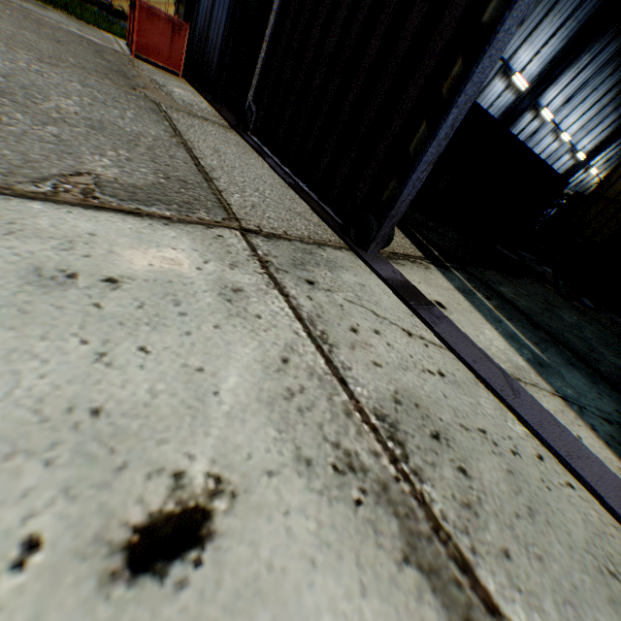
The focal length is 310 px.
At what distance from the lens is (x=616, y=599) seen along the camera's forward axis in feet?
5.27

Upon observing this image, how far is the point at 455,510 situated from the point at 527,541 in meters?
0.44

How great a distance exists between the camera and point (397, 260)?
173 inches

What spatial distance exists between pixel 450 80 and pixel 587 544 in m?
3.87

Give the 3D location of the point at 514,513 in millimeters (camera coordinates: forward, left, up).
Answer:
(1756, -1155, -1150)

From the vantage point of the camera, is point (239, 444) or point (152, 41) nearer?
point (239, 444)

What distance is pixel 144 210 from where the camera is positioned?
8.42 ft

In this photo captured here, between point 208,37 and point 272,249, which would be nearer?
point 272,249

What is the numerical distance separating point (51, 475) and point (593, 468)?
3.35 meters

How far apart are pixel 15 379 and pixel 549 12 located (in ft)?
72.4

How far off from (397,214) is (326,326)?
6.58ft

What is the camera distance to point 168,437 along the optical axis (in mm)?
1287

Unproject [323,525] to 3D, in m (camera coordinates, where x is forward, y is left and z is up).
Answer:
(1.28, -0.05, -0.88)

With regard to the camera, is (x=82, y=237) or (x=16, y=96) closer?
(x=82, y=237)

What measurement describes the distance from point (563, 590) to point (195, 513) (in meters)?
1.81

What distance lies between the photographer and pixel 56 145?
279cm

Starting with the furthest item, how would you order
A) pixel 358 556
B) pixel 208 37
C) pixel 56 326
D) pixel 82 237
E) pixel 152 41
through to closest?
pixel 208 37 → pixel 152 41 → pixel 82 237 → pixel 56 326 → pixel 358 556

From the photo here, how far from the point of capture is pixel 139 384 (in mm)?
1406

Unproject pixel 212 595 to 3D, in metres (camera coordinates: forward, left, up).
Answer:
(0.98, 0.31, -0.90)

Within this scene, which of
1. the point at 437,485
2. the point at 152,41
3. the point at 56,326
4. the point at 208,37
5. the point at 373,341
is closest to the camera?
the point at 56,326

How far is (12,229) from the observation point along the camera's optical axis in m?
1.80

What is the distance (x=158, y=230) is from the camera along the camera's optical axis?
243 cm

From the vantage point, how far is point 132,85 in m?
5.68
